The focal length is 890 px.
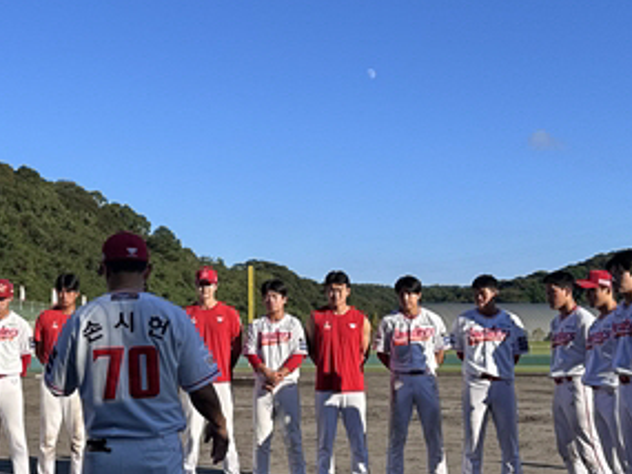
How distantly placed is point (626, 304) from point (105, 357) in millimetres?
5492

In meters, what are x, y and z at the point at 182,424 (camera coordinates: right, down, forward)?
(-0.62, 0.87, 4.12)

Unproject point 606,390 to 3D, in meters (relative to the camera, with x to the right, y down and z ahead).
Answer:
(2.57, 1.40, 8.74)

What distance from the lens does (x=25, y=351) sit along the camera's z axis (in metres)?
9.83

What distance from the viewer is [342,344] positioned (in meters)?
9.70

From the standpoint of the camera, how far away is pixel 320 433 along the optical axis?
9.68 metres

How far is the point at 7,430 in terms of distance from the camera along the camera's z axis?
936cm

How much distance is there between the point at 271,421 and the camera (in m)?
9.97

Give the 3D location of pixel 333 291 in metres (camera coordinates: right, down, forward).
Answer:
(0.16, 0.60, 10.00)

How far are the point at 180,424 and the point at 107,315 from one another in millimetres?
623

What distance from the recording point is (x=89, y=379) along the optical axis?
4.18m

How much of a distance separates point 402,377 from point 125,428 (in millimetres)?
5967

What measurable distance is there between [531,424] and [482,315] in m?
9.86

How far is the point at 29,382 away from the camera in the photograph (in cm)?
2885

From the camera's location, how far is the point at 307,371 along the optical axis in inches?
1493

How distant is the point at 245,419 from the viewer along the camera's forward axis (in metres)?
18.5
